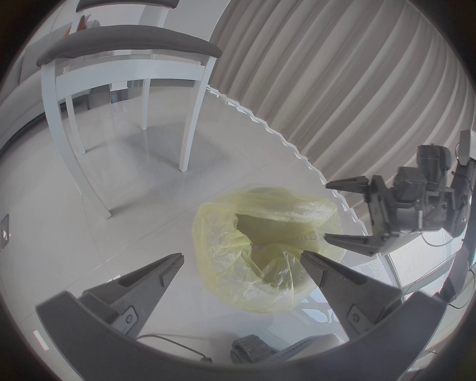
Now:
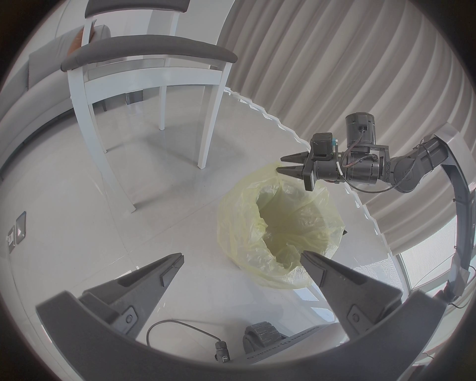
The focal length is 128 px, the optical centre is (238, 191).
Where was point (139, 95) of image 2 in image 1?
[125, 94]
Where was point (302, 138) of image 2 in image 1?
[289, 141]
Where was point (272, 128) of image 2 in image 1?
[259, 131]
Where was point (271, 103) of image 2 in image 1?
[259, 106]
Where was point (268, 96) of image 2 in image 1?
[256, 99]
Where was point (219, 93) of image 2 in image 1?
[200, 90]
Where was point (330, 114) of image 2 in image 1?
[317, 118]
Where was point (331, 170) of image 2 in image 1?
moved
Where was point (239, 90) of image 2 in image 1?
[227, 92]
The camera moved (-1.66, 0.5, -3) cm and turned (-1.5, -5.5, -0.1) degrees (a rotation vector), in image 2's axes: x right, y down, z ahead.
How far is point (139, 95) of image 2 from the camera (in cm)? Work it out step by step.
Same point in image 1: (125, 94)
Lens distortion: too large to triangulate
Depth: about 70.2 cm
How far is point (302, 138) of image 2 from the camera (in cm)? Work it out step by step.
Same point in image 1: (289, 141)
Lens distortion: too large to triangulate
Depth: about 118.0 cm
